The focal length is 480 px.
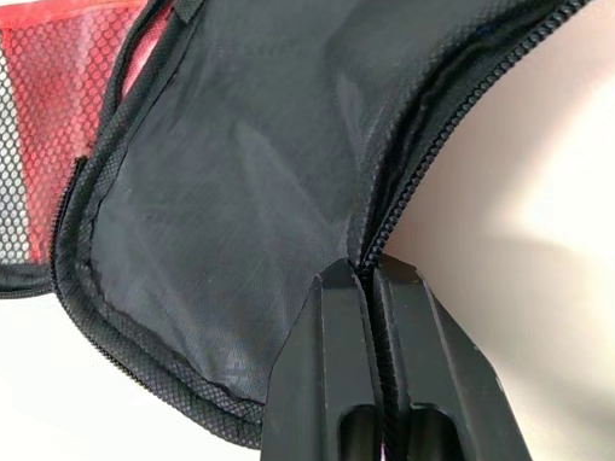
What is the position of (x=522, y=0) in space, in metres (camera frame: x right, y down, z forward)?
(0.033, -0.035, 0.072)

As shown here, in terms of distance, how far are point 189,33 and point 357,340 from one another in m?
0.125

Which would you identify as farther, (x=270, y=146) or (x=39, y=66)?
(x=39, y=66)

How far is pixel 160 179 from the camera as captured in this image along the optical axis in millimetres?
144

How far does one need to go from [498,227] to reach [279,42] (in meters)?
0.081

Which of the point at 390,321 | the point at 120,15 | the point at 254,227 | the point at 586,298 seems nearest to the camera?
the point at 390,321

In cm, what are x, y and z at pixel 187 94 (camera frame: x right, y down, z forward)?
(-3.8, -4.3, 15.0)

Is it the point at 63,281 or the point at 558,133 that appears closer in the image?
the point at 558,133

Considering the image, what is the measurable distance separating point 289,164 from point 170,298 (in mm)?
48

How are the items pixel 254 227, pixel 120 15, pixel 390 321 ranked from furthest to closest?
1. pixel 120 15
2. pixel 254 227
3. pixel 390 321

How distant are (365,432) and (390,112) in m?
0.052

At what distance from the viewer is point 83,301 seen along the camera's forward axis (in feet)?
0.461

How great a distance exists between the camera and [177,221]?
0.445 ft

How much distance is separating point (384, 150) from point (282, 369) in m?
0.041

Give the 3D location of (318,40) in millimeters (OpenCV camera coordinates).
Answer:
(3, -52, 130)

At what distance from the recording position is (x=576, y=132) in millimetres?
99

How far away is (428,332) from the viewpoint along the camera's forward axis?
2.72 inches

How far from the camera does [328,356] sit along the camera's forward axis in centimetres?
6.6

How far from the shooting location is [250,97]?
5.45 inches

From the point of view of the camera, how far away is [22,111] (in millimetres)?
184

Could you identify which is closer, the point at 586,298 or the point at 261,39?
the point at 586,298

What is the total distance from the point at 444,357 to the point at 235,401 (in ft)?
0.195

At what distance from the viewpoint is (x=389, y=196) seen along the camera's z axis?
0.280 ft
